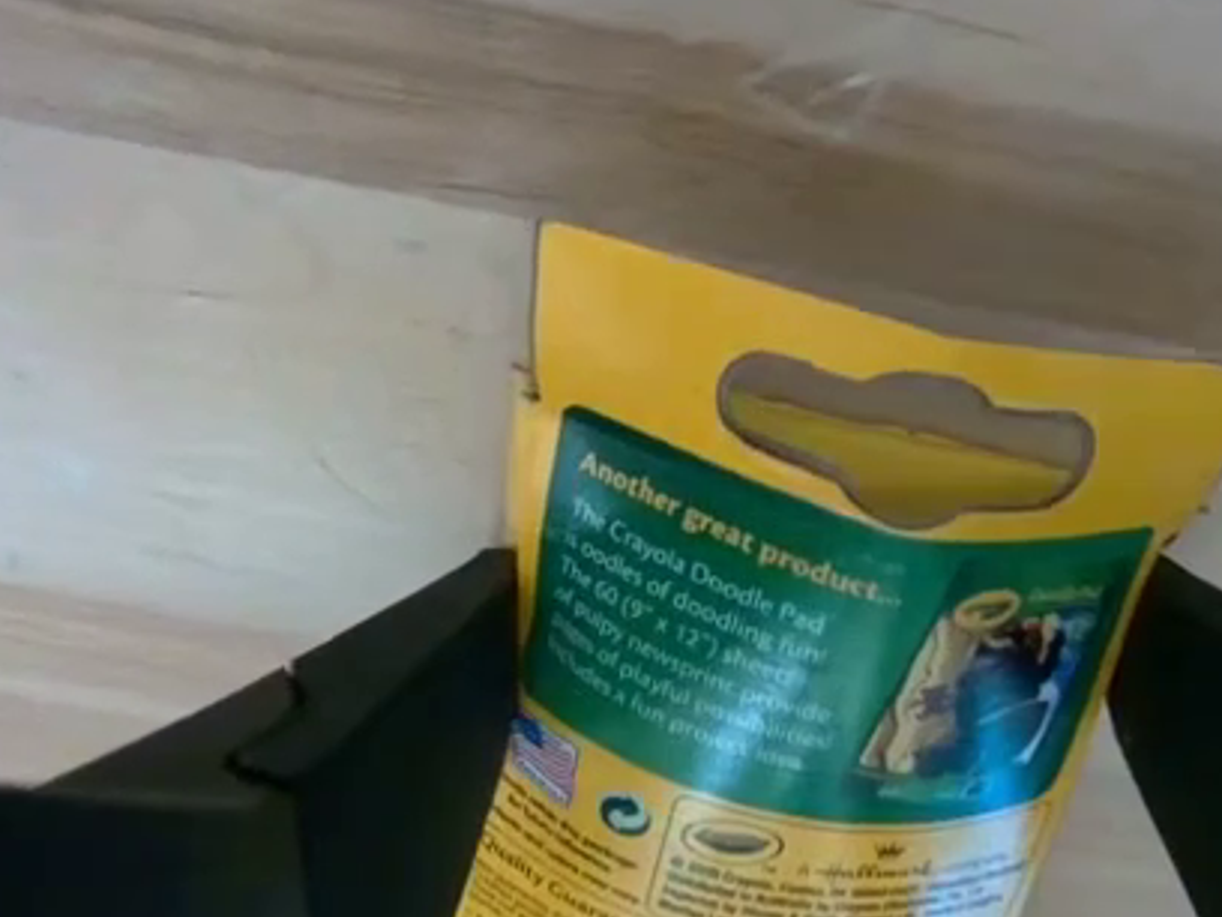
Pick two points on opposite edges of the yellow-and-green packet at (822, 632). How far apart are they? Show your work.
Real span ≈ 5.8 cm
Endpoints: (518, 593), (1112, 670)
Span in pixels = √((1112 - 518)² + (670 - 593)²) = 599 px
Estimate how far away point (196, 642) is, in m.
0.115
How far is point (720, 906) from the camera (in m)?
0.094
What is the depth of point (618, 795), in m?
0.092
